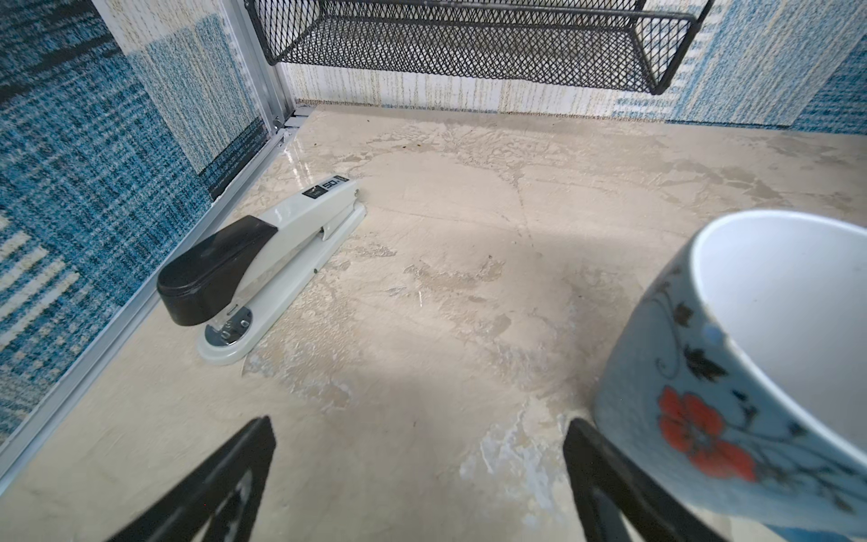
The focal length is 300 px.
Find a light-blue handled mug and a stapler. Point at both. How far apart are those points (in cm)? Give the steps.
Light-blue handled mug: at (729, 403), depth ≈ 7.8 cm
Stapler: at (233, 283), depth ≈ 17.5 cm
Difference across the image ≈ 18.9 cm
Depth difference = 17.5 - 7.8 = 9.7 cm
Total distance = √(difference across the image² + depth difference²) = √(18.9² + 9.7²) = 21.2 cm
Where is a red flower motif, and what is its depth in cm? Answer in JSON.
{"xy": [691, 422], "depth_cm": 9.1}
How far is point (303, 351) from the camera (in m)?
0.192
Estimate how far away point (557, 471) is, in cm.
14.9
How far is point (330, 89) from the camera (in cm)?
41.4
